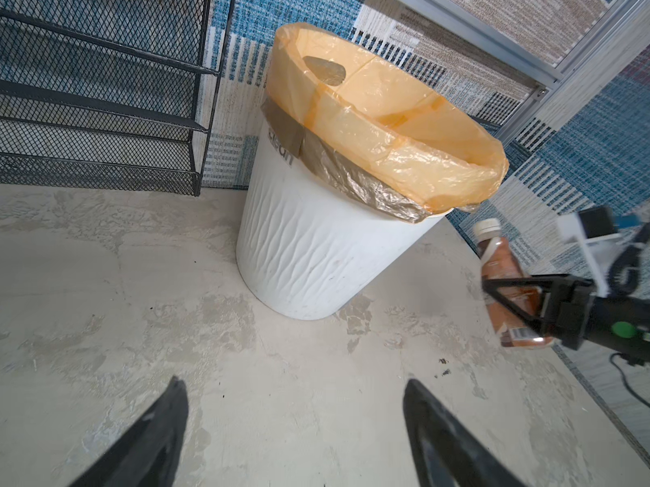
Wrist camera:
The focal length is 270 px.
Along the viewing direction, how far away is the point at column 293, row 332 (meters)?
0.409 metres
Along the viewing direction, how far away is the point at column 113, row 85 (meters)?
0.348 metres
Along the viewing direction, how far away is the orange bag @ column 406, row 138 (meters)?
0.209 metres
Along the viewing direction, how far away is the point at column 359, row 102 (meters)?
0.421 metres
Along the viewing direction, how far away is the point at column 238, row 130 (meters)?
0.482 metres
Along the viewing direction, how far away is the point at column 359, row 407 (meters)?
0.390 metres
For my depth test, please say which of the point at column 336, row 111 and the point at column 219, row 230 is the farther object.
The point at column 219, row 230
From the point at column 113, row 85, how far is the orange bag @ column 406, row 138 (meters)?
0.406 metres
